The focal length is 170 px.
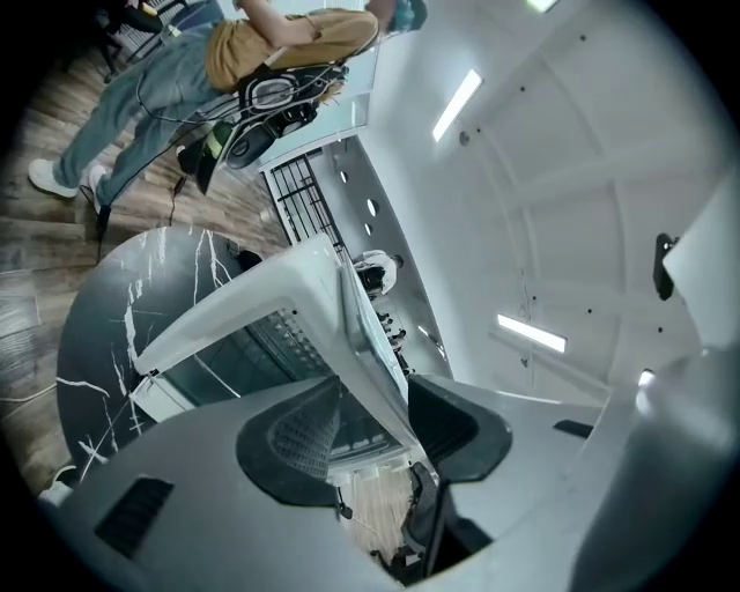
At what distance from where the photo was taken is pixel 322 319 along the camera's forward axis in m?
0.108

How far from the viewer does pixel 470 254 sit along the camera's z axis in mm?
3172

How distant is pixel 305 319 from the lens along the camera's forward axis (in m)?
0.106

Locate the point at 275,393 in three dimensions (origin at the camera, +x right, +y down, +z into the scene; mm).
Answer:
(-51, 52, 76)

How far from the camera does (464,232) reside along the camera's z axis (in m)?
3.037

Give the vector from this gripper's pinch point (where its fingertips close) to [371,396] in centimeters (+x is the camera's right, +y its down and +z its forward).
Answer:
(-1.0, 4.2, 3.9)

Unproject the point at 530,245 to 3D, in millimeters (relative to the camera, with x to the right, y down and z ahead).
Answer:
(2487, -763, 2181)

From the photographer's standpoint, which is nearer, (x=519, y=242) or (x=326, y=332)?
(x=326, y=332)

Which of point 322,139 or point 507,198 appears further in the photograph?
point 322,139

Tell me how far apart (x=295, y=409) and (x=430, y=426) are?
74 millimetres

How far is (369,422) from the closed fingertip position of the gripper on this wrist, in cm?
27.7

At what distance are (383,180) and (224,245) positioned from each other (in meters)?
3.321

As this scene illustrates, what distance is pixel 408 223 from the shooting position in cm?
315.1

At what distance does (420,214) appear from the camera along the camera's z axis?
10.344ft

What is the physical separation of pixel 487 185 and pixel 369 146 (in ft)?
7.466

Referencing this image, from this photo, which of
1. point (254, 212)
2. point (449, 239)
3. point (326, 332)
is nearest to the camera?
point (326, 332)

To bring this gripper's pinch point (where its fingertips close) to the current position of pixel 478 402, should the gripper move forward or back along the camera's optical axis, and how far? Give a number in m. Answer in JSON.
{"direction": "back", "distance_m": 0.045}

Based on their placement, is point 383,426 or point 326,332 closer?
point 326,332

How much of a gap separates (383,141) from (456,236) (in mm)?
2380

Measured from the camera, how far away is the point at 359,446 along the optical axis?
10.32 inches

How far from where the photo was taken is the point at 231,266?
37.3 centimetres

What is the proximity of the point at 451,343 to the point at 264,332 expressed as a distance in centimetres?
421.6

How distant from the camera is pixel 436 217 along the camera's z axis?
3140mm

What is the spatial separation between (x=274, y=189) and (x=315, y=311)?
380.9cm

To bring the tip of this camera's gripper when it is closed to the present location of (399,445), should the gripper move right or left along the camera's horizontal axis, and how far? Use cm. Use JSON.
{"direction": "right", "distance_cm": 3.7}

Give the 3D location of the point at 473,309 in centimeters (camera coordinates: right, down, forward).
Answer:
(228.6, 36.1, 368.5)

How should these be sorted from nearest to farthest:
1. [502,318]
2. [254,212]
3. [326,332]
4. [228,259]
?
[326,332]
[228,259]
[254,212]
[502,318]
